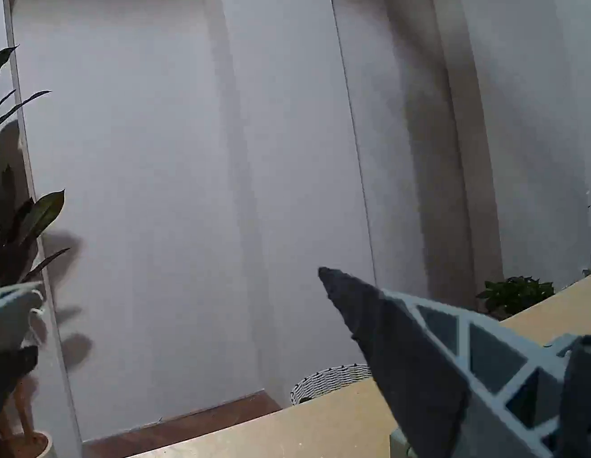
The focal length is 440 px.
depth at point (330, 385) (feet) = 5
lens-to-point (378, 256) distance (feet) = 7
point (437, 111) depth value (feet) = 8
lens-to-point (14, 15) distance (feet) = 4
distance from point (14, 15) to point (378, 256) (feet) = 6
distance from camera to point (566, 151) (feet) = 9
